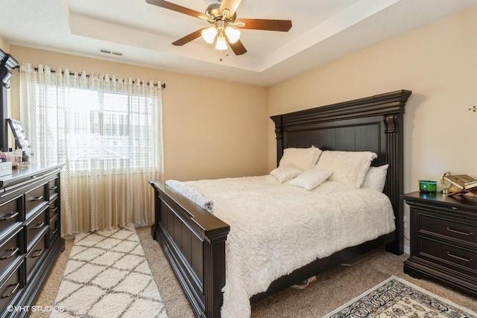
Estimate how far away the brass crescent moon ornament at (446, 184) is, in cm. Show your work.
Endpoints: (445, 171), (446, 195)
True span ≈ 22.0 cm
Apparent span = sqrt((446 - 445)^2 + (195 - 171)^2) = 24 px
Focal length ≈ 230 px
Depth = focal length * true span / apparent span = 230 * 22.0 / 24 = 210.8 cm
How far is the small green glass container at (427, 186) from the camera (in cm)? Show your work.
Endpoints: (418, 186), (437, 186)
True span ≈ 17.8 cm
Apparent span = 437 - 418 = 19 px
Depth = focal length * true span / apparent span = 230 * 17.8 / 19 = 215.5 cm
